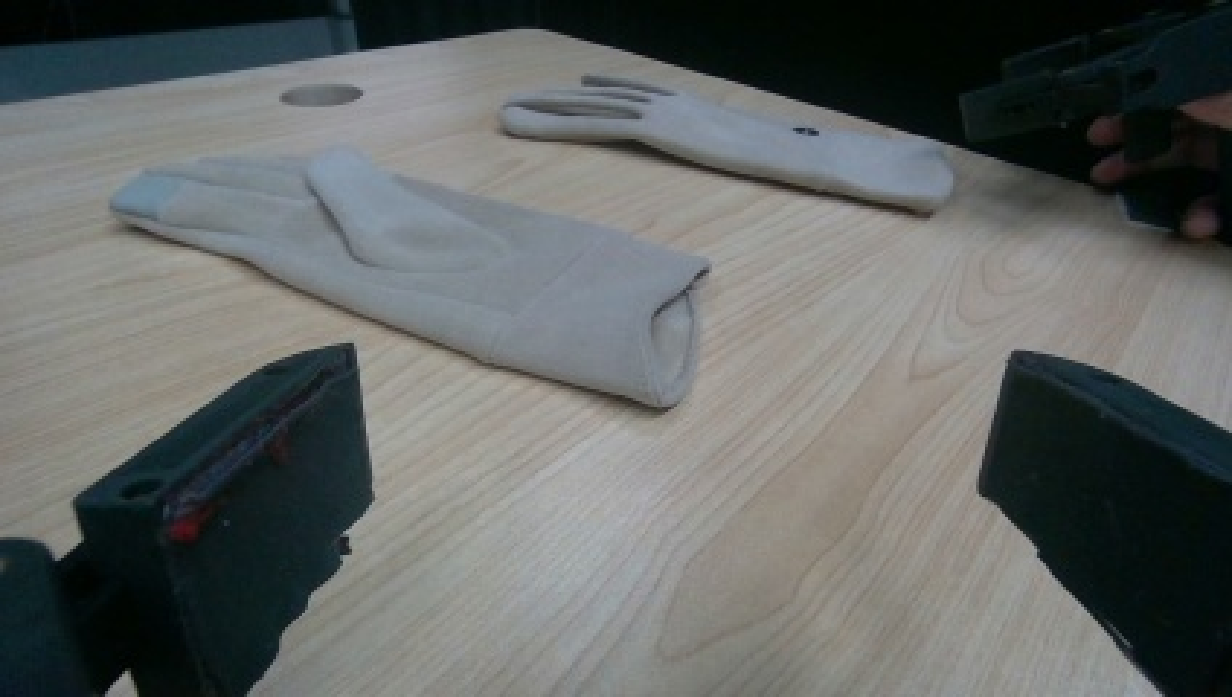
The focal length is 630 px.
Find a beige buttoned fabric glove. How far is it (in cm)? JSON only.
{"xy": [884, 169], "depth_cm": 32.2}
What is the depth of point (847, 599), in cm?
14.2
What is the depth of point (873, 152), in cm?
33.8
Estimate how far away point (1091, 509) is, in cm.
7.5
